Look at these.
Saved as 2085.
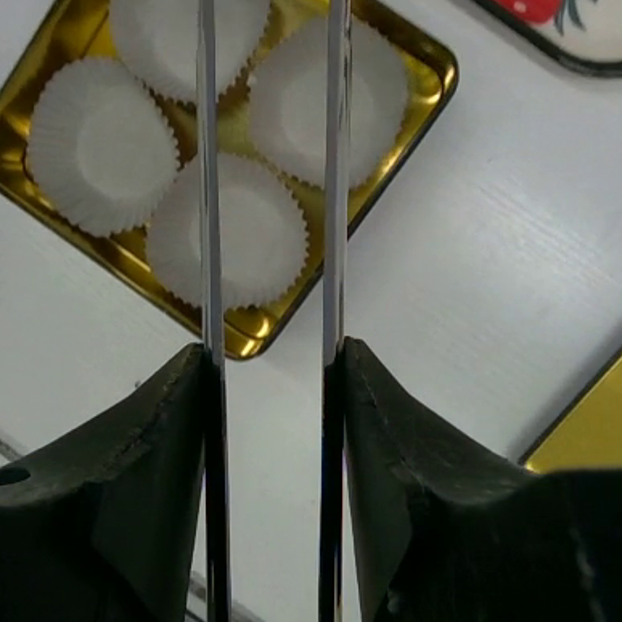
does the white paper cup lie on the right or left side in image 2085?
Left.
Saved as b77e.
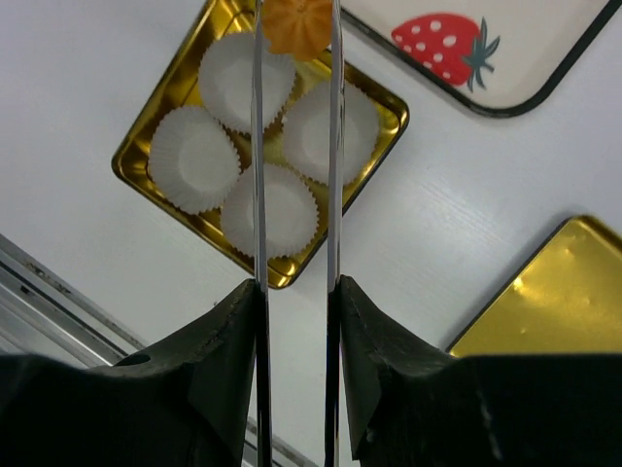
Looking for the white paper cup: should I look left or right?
Left.
